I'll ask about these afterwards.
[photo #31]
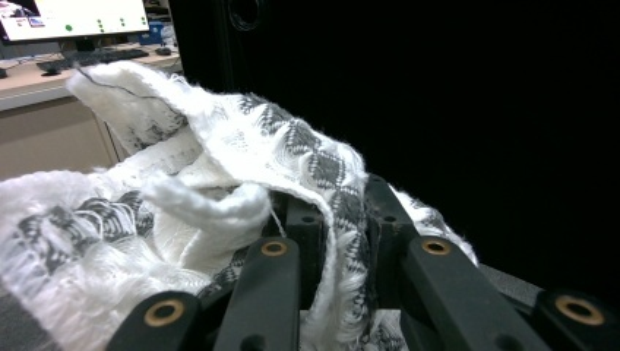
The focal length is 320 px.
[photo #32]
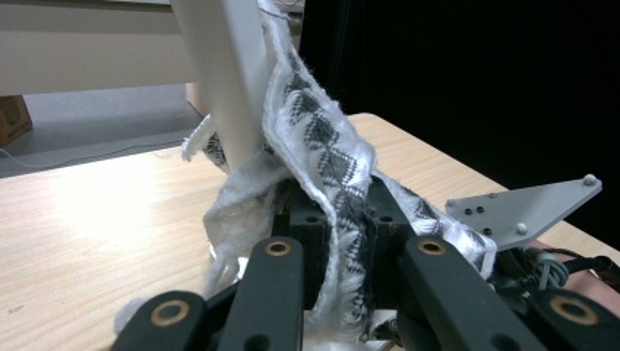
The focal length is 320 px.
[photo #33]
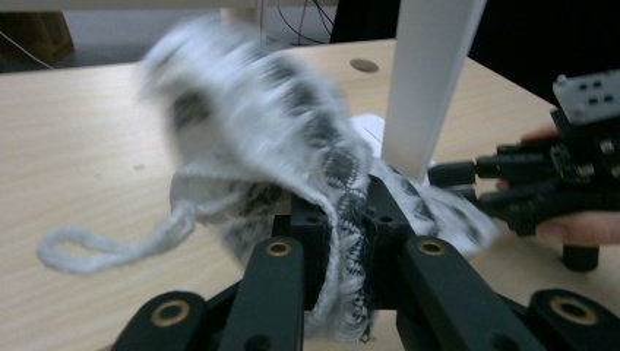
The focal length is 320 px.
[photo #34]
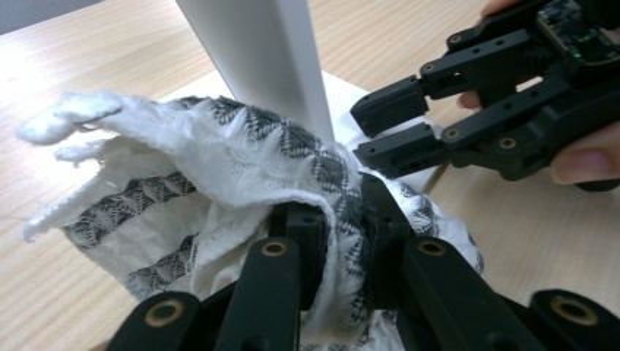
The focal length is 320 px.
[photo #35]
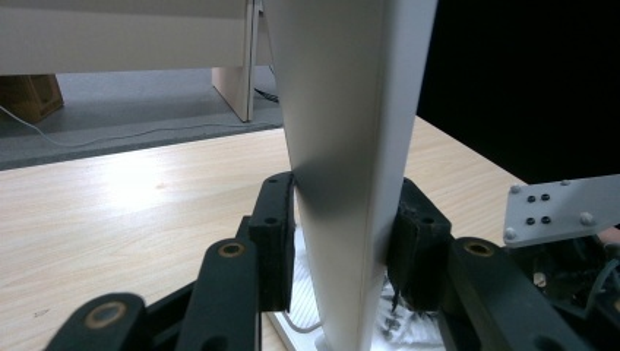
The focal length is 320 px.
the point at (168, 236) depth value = 317 mm.
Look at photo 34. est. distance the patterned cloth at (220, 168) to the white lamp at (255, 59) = 29 mm.
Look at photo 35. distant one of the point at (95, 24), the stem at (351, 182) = The point at (95, 24).
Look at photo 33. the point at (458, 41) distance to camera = 137 mm.
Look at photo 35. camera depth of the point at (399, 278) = 82 mm.
